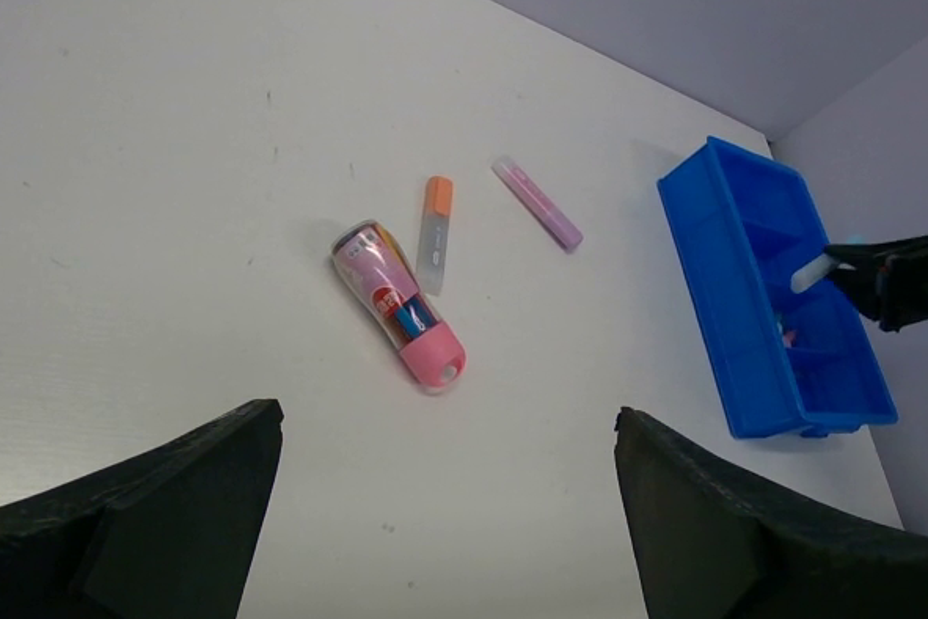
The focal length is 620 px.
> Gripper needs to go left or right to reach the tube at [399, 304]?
left
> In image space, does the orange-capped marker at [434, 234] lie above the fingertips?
yes
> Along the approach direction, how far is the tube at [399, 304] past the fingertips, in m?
0.229 metres
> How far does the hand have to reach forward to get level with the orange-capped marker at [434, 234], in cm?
32.9 centimetres
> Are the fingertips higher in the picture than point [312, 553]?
yes
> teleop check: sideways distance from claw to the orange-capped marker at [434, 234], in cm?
2.7 centimetres to the left
